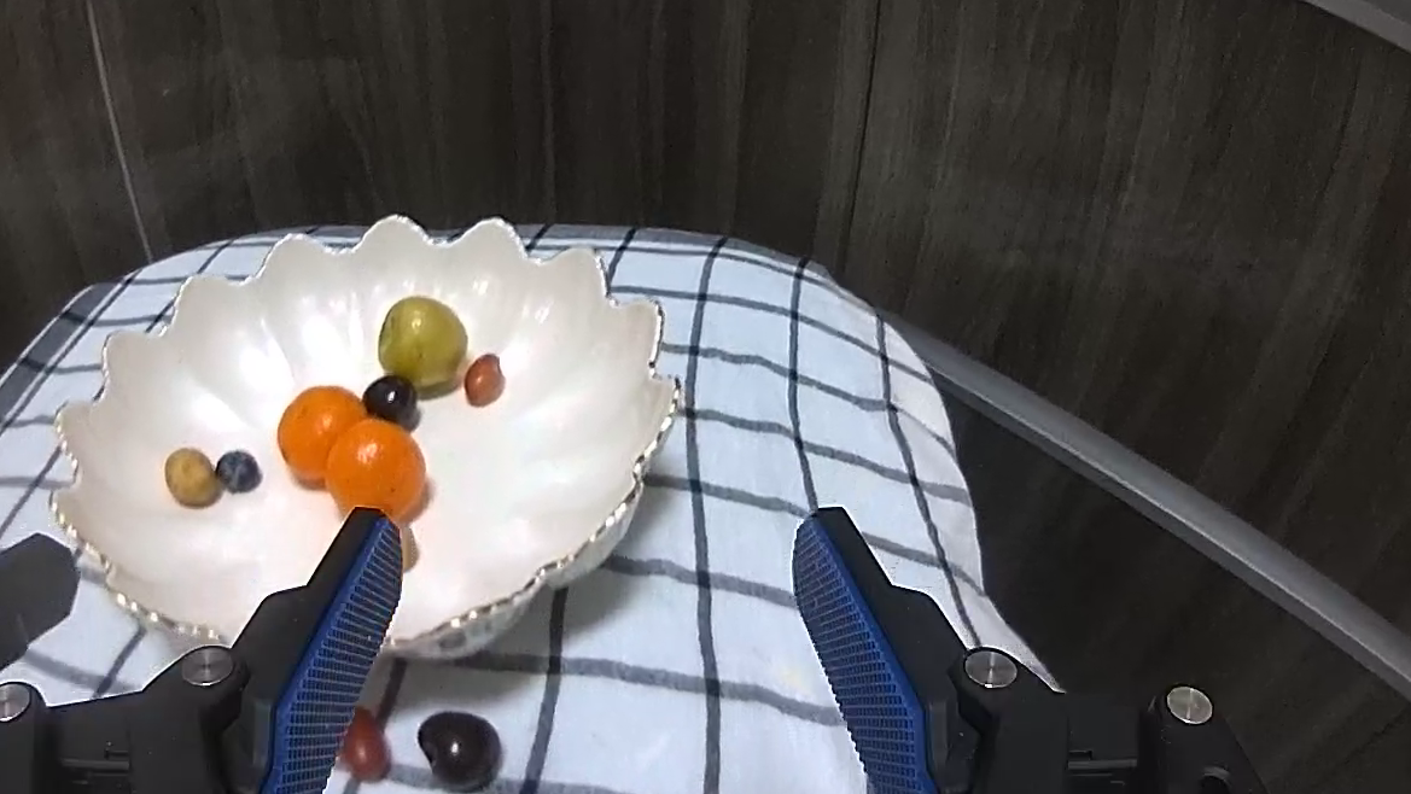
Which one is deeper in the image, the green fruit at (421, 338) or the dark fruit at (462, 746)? the green fruit
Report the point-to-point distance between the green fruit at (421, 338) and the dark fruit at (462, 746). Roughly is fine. ~208 millimeters
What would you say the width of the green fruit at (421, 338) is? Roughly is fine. ~46 millimeters
